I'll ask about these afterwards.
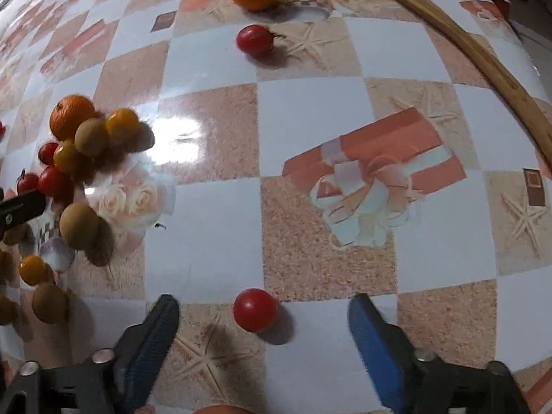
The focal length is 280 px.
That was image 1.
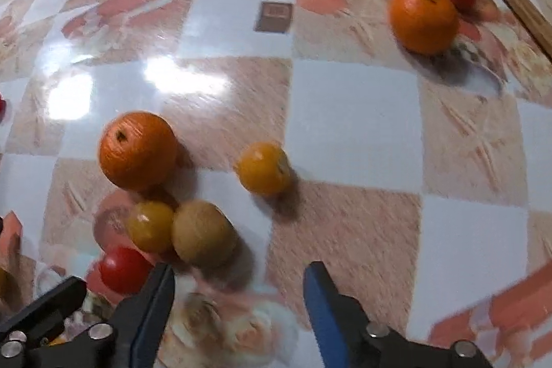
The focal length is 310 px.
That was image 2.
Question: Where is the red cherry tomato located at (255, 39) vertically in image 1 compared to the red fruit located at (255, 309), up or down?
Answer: up

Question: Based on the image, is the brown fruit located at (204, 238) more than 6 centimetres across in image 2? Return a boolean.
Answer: false

